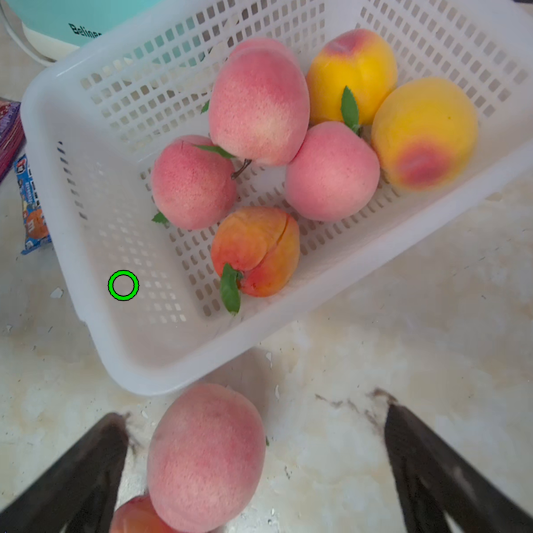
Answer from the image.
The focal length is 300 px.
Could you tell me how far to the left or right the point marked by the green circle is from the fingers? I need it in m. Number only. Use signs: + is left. +0.097
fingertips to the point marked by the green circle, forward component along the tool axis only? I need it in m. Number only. 0.124
